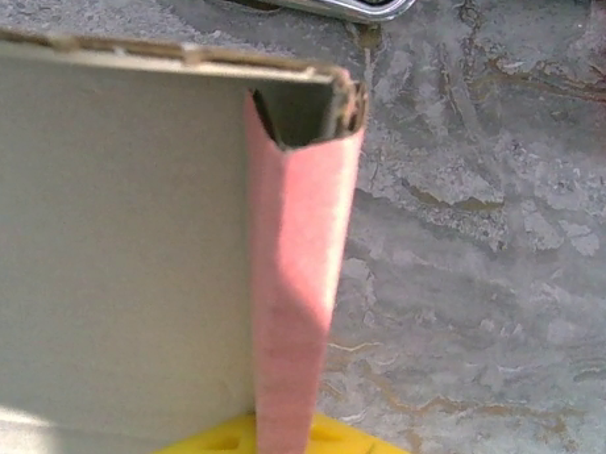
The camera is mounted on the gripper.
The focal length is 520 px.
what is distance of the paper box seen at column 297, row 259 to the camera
around 53 mm

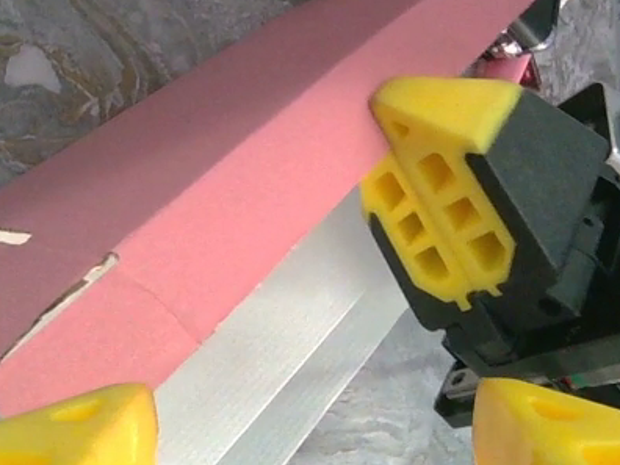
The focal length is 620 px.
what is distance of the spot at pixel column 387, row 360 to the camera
around 385 mm

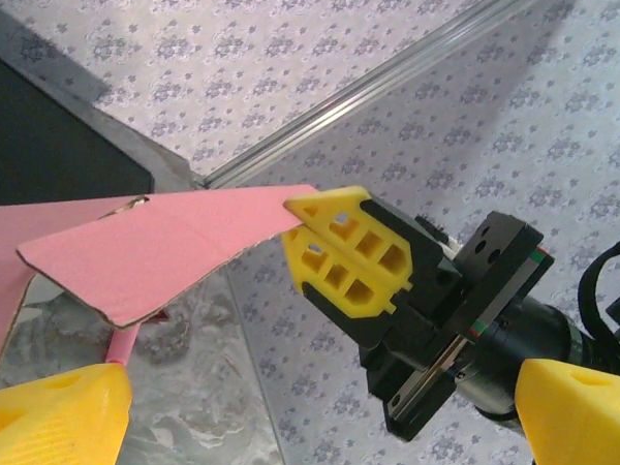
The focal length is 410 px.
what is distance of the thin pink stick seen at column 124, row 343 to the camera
around 445 mm

